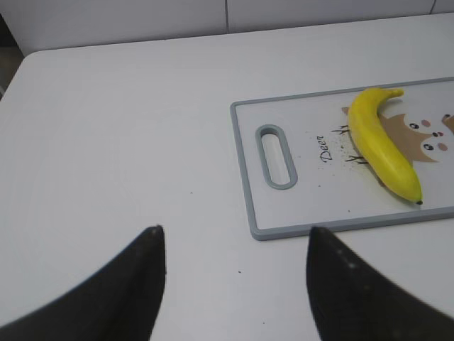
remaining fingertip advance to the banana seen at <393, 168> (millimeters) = 267
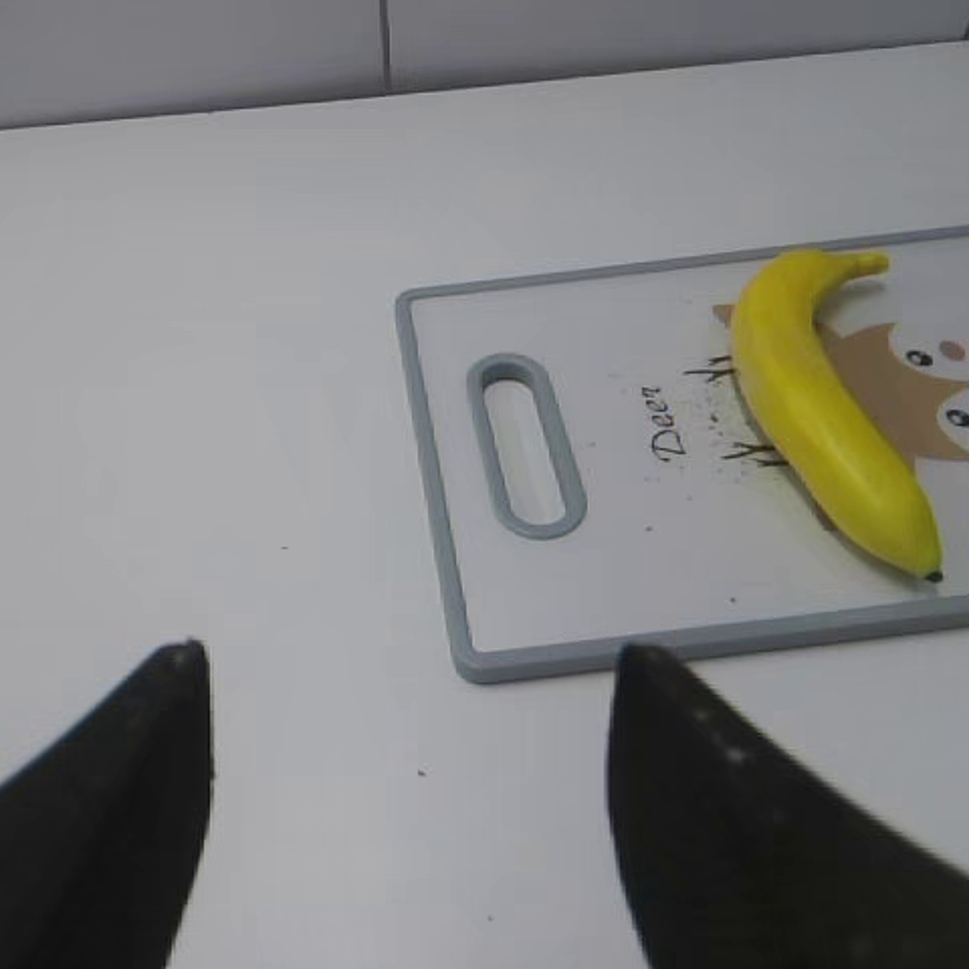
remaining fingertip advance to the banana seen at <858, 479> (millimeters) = 267
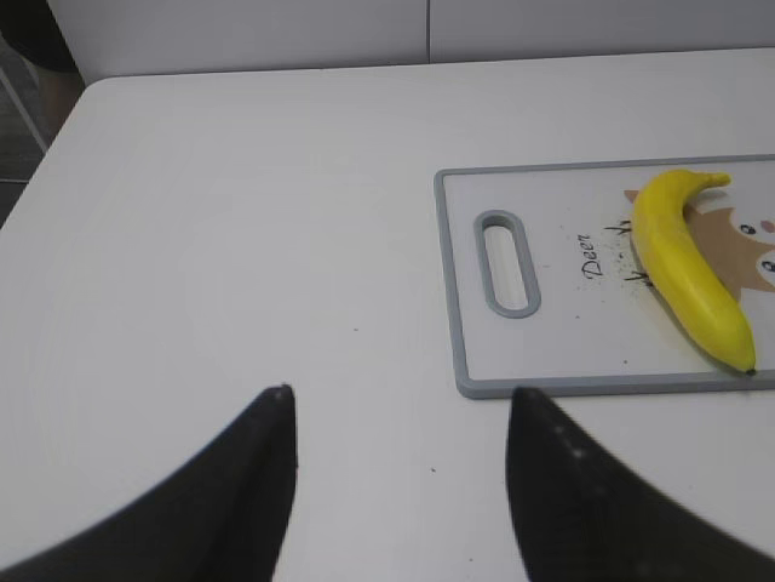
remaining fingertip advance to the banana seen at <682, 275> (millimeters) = 282
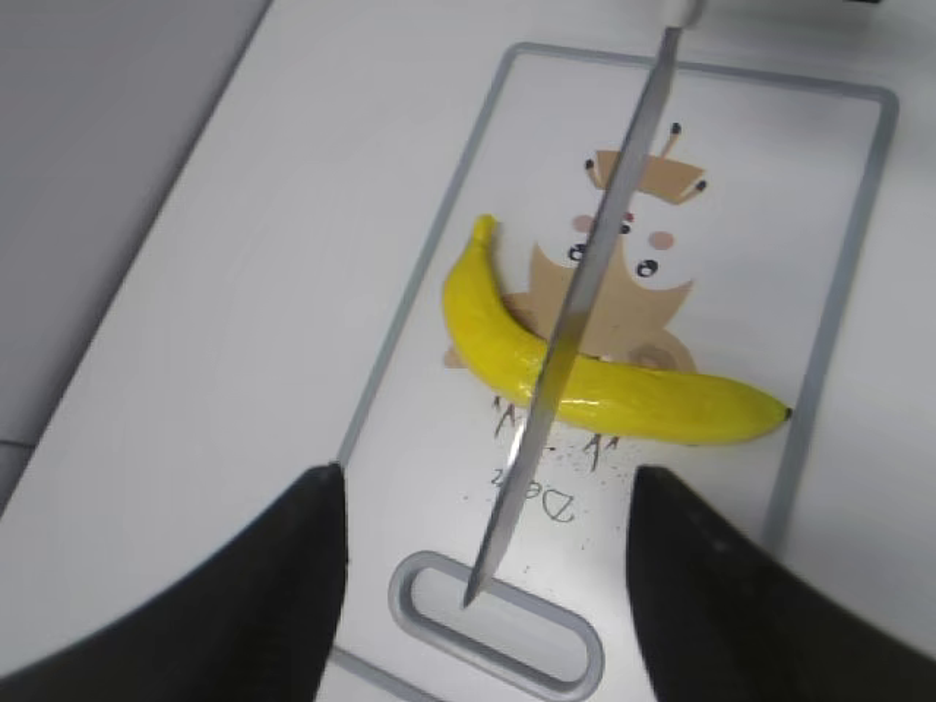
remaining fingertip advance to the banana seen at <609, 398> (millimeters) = 206
